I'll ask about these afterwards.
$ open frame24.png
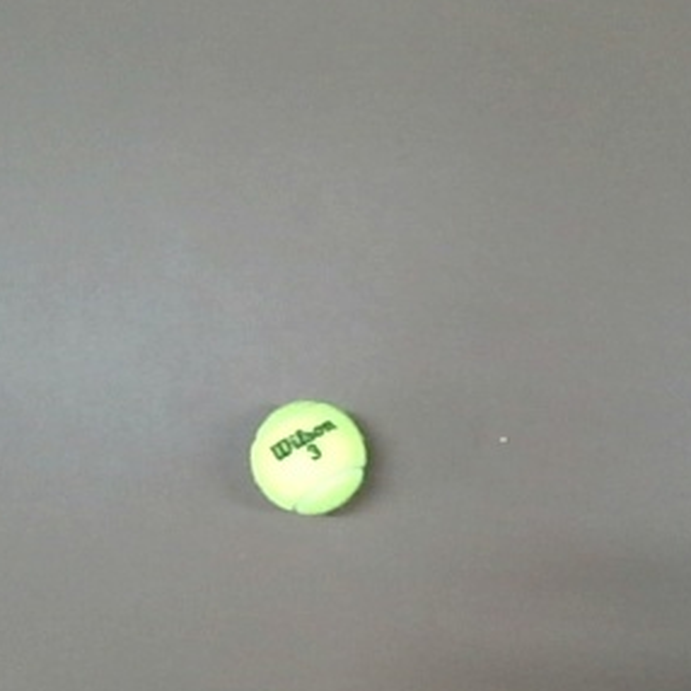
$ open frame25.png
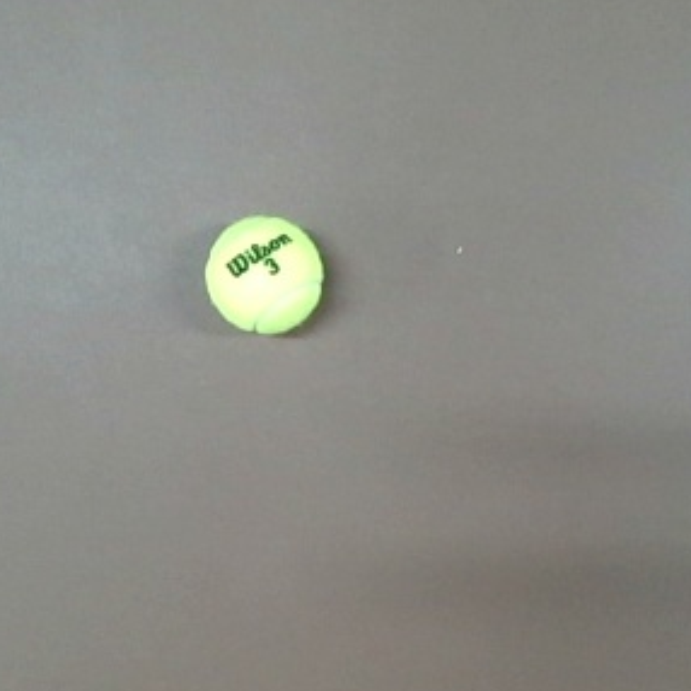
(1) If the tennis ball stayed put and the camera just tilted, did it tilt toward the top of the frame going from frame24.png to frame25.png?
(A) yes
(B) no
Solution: (B)
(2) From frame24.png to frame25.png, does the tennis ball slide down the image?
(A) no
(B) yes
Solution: (A)
